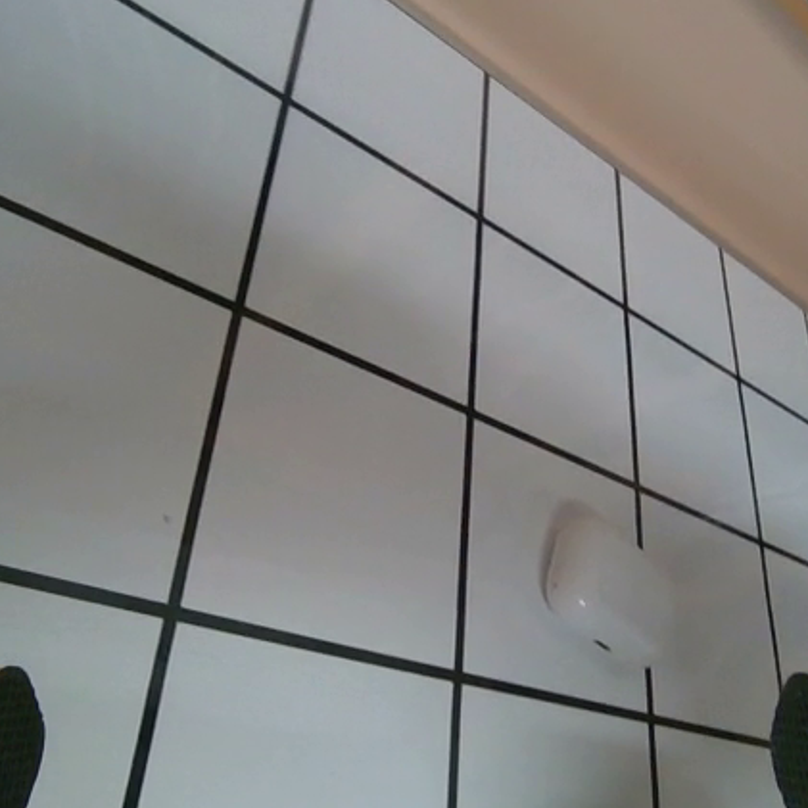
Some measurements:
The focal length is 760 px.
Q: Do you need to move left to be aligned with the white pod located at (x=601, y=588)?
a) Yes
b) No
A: b)
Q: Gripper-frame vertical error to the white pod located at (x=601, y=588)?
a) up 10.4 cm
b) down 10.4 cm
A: b)
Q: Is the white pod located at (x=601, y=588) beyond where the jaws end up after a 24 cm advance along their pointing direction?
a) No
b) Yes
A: a)
